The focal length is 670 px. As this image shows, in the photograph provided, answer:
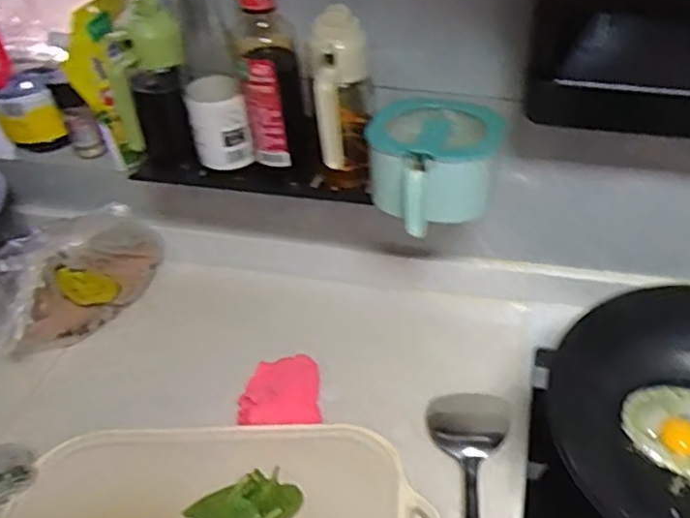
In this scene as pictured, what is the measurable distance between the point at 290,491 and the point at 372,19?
1.642 feet

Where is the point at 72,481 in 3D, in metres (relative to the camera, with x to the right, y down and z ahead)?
(-0.280, 0.233, 0.770)

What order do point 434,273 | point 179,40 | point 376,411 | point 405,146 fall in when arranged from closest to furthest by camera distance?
point 405,146
point 179,40
point 376,411
point 434,273

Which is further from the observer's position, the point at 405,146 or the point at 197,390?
the point at 197,390

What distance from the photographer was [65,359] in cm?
93.4

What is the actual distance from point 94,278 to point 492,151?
1.693ft

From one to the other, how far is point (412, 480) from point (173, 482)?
0.251m

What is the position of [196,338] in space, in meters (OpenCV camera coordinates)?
(-0.193, 0.106, 0.950)

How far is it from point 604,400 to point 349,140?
39.6cm

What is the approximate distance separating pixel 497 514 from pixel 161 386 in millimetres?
465

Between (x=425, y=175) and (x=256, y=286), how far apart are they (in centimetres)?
39.7

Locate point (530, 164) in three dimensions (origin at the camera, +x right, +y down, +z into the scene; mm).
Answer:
(218, -111, 761)

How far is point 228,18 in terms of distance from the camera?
712 mm

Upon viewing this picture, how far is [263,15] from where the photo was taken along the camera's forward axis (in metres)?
0.679

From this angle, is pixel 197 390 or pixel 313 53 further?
pixel 197 390

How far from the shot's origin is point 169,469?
0.765 m

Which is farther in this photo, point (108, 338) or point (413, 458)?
point (108, 338)

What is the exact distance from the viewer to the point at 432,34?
72.0 centimetres

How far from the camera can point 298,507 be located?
71.6cm

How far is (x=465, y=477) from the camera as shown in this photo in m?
0.729

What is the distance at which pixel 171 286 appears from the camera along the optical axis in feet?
3.207

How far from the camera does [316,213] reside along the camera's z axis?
0.923 m

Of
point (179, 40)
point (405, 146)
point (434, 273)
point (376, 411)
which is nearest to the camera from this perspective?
point (405, 146)
